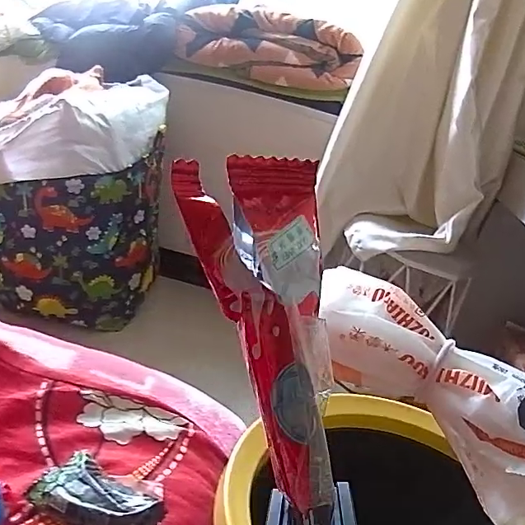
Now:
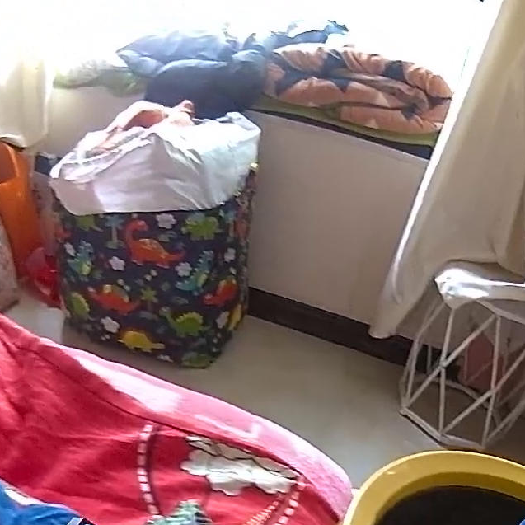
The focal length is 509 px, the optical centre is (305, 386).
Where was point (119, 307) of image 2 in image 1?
[32, 275]
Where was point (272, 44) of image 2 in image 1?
[184, 7]
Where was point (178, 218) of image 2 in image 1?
[87, 183]
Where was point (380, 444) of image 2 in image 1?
hidden
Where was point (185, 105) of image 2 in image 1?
[95, 70]
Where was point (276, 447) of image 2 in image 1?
[168, 397]
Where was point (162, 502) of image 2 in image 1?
[57, 454]
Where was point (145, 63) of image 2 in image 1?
[57, 30]
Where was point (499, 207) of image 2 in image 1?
[409, 161]
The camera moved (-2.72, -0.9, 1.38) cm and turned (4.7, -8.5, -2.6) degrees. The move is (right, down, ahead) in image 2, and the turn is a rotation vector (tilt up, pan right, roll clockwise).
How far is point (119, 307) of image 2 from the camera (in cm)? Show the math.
In image 1: (32, 275)
Lens distortion: too large to triangulate
Depth by eye ≈ 115.8 cm
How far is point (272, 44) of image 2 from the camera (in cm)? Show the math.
In image 1: (184, 7)
Lens distortion: too large to triangulate
Depth by eye ≈ 122.4 cm
